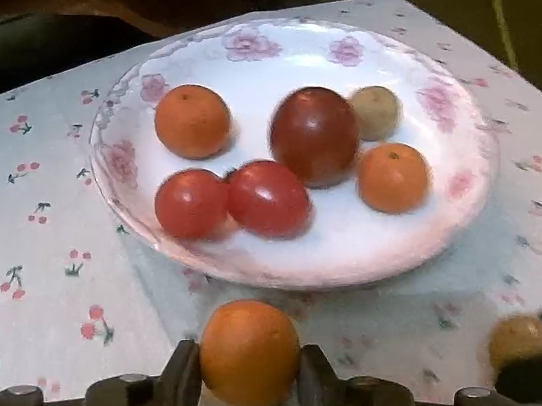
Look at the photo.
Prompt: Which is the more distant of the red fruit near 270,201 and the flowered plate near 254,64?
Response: It would be the flowered plate.

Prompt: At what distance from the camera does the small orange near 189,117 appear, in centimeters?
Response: Around 22.5 centimeters.

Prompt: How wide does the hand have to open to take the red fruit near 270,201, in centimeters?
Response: Around 3.2 centimeters across.

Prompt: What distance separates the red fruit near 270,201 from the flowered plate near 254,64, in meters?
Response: Close to 0.117 meters.

